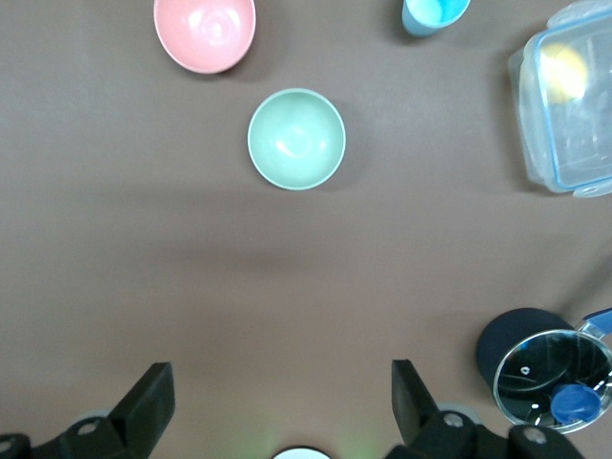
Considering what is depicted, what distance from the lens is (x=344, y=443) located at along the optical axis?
68.6 cm

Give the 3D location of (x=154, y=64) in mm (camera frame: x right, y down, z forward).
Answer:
(-229, -248, 547)

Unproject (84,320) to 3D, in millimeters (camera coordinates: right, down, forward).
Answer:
(-403, 162, 660)

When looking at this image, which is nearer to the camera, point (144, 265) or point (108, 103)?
point (108, 103)

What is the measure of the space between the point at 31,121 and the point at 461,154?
66.9 centimetres

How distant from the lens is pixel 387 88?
534mm

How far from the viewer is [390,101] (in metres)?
0.538

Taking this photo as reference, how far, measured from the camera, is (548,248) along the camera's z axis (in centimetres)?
57.2

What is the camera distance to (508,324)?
58.2cm

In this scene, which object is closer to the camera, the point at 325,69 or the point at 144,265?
the point at 325,69

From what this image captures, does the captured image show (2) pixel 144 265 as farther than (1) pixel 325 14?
Yes

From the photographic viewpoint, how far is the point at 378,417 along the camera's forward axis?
2.188 feet

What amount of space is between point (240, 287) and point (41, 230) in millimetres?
352

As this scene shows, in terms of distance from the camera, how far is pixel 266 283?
0.619 meters

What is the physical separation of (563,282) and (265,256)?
0.479 m

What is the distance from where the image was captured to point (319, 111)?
20.74 inches

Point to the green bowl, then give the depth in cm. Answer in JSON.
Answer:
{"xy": [297, 139], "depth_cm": 55.4}

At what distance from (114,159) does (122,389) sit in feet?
1.407
